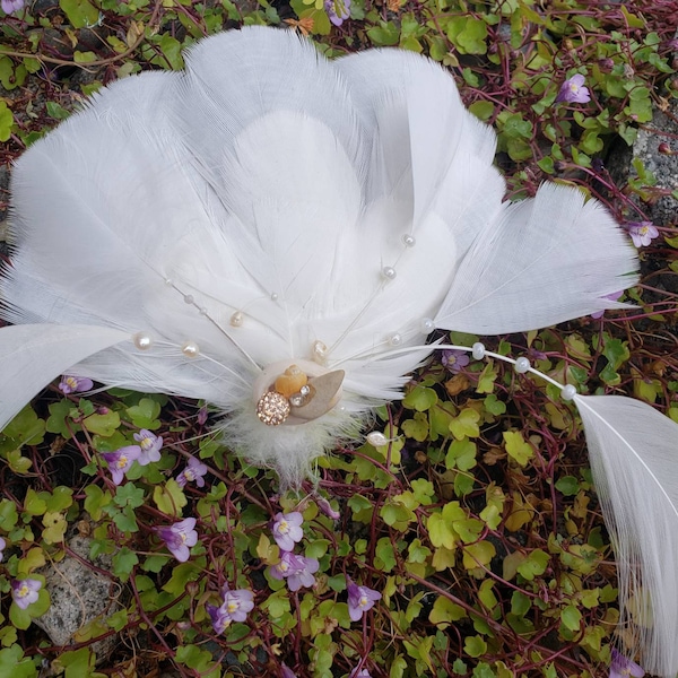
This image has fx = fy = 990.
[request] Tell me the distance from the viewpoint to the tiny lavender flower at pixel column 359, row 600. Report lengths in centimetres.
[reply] roughly 36.6 cm
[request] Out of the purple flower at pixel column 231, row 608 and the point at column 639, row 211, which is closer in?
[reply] the purple flower at pixel column 231, row 608
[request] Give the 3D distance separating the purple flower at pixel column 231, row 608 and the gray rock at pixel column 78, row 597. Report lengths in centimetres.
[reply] roughly 5.8 cm
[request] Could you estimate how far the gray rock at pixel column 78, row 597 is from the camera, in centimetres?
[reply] roughly 36.3 cm
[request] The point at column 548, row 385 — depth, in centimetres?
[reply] roughly 39.4 cm
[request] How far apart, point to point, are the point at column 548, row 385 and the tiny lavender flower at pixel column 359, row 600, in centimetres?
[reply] roughly 11.2 cm
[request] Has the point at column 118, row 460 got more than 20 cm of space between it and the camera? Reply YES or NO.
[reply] YES
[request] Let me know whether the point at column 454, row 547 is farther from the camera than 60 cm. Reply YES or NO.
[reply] NO
